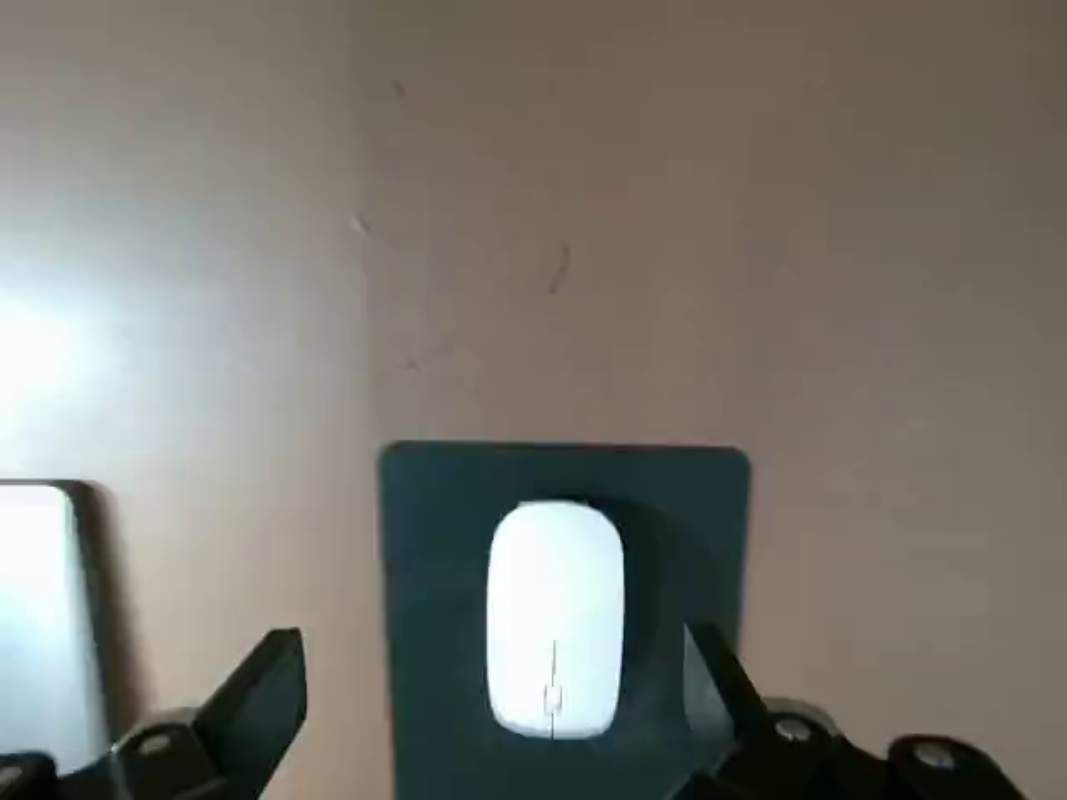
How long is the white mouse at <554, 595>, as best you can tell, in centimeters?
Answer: 10.7 cm
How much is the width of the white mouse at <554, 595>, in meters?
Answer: 0.058 m
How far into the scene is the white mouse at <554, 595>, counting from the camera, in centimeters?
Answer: 27.3 cm
